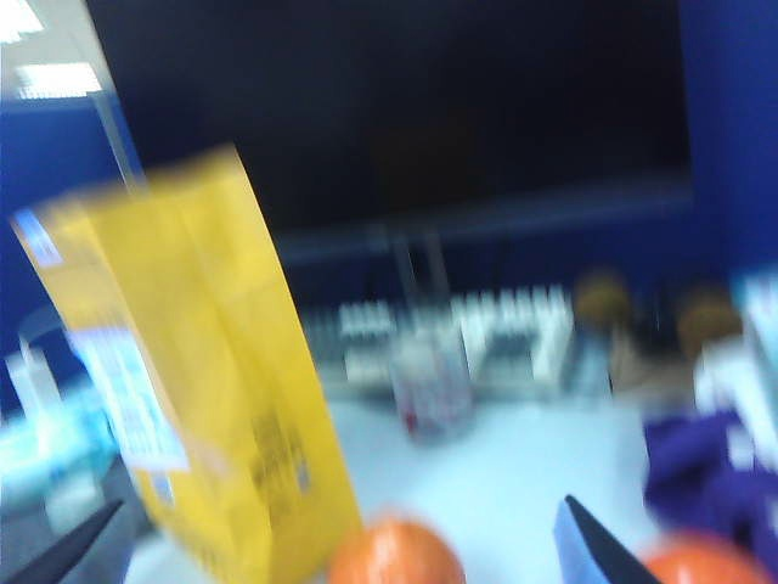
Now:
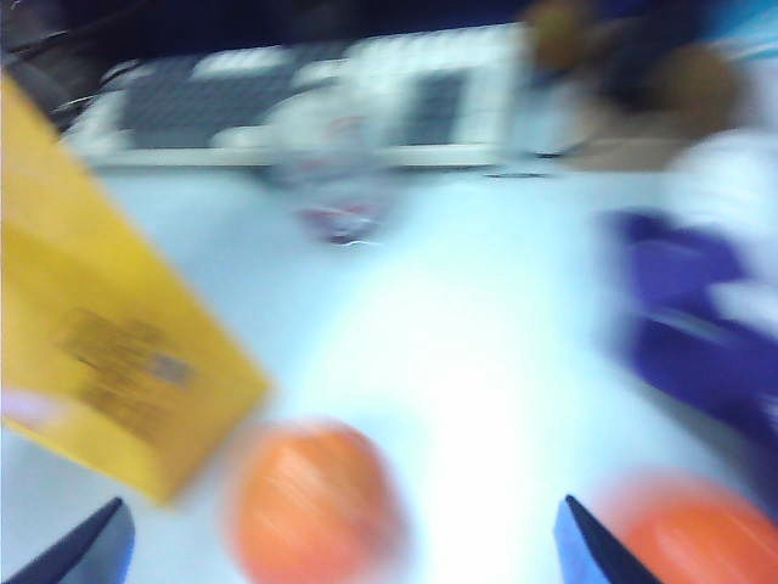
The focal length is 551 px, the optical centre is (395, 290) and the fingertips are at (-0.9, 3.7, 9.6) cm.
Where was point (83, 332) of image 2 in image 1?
[265, 421]
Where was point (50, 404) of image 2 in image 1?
[231, 466]
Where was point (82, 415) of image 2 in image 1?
[243, 484]
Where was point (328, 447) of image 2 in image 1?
[411, 529]
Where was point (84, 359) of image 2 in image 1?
[259, 440]
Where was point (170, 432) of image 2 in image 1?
[286, 526]
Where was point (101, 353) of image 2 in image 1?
[270, 440]
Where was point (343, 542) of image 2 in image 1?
out of view
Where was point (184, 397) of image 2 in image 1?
[303, 501]
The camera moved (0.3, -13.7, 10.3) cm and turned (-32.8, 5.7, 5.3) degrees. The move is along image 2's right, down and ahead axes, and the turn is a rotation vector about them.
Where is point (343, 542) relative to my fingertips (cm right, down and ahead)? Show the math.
Same point in image 1: out of view, so can't triangulate
Estimated depth ≈ 22.3 cm
Right of the camera = (x - centre x) × depth / focal length = (343 - 395) × 22.3 / 551 = -2.1 cm
Down from the camera = (y - centre y) × depth / focal length = (542 - 290) × 22.3 / 551 = 10.2 cm
Offset = (right, down, depth) - fingertips = (-2.1, 10.2, 22.3) - (-0.9, 3.7, 9.6) = (-1.2, 6.5, 12.7) cm
Between the fingers? no
